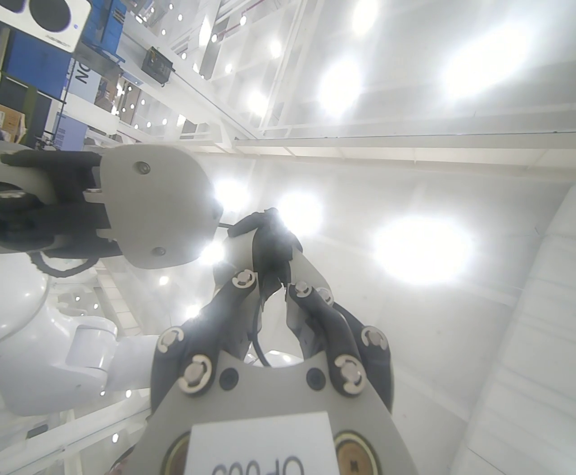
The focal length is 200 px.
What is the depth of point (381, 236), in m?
4.348
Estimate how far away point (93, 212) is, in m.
0.089
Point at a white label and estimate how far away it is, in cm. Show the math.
Position in the image: (297, 444)
Endpoints: (189, 443), (333, 443)
Apparent span = 333 - 189 = 144 px
Actual span: about 3.7 cm
Depth = focal length * actual span / apparent span = 200 * 3.7 / 144 = 5.1 cm
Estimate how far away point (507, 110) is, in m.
3.062
